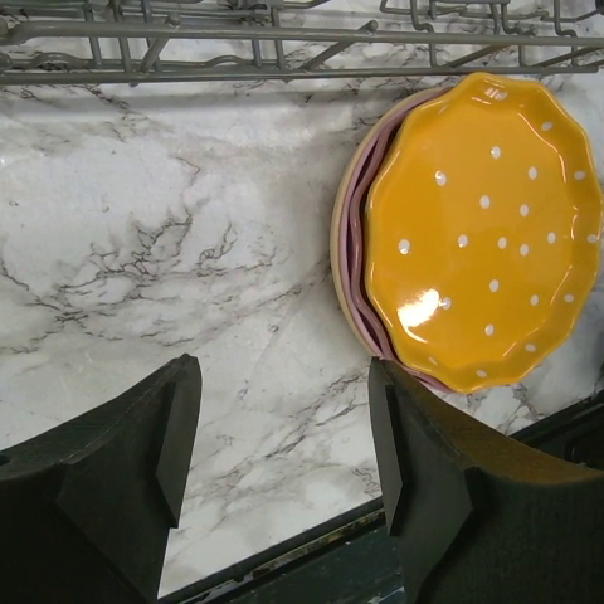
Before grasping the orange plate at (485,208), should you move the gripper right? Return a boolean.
True

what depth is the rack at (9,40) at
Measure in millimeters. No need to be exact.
214 mm.

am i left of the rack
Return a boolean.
False

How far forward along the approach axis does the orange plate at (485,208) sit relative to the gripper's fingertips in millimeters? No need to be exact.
172 mm.

